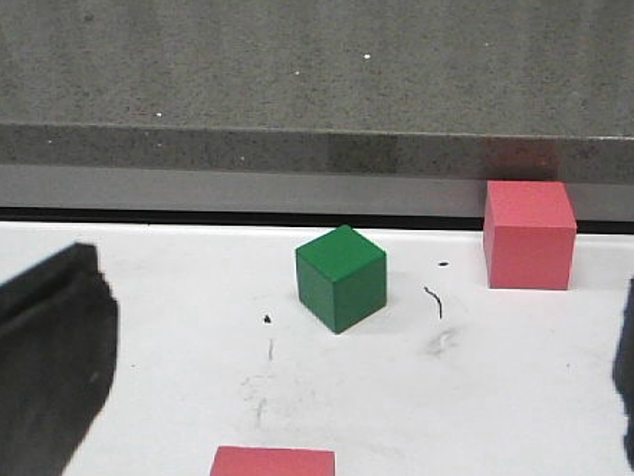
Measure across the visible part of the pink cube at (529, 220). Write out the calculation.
True size ≈ 8.1 cm
Opposite edges: (527, 288), (531, 182)
Size in pixels = √((531 - 527)² + (288 - 182)²) = 106 px
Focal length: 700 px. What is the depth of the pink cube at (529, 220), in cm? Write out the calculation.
Depth = focal length · true size / size in pixels = 700 · 8.1 / 106 = 53.5 cm
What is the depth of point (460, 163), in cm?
56.7
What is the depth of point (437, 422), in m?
0.43
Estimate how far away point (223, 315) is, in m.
0.51
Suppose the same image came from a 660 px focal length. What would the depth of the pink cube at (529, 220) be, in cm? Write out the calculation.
Depth = focal length · true size / size in pixels = 660 · 8.1 / 106 = 50.4 cm
